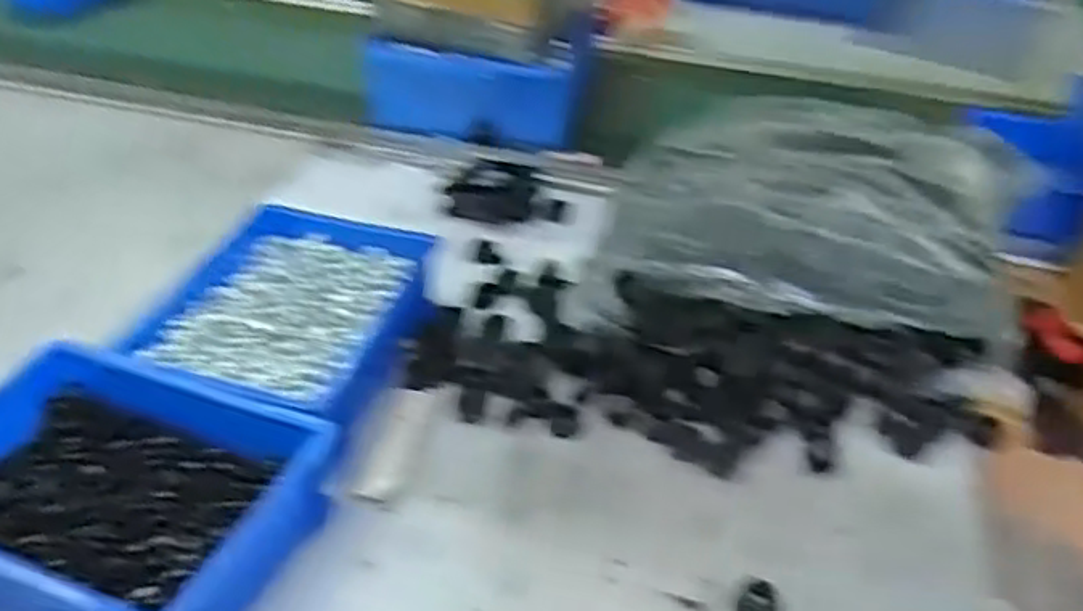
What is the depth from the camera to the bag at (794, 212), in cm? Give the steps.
Opposite edges: (563, 303), (1015, 336)
Real size across the view ≈ 34.2 cm
Size in pixels = √((1015 - 563)² + (336 - 303)²) = 453 px
Focal length ≈ 950 px
Distance = focal length · real size / size in pixels = 950 · 34.2 / 453 = 71.7 cm
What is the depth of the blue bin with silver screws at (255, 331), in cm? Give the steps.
Opposite edges: (117, 348), (432, 238)
Real size across the view ≈ 22.7 cm
Size in pixels = √((432 - 117)² + (348 - 238)²) = 334 px
Distance = focal length · real size / size in pixels = 950 · 22.7 / 334 = 64.6 cm
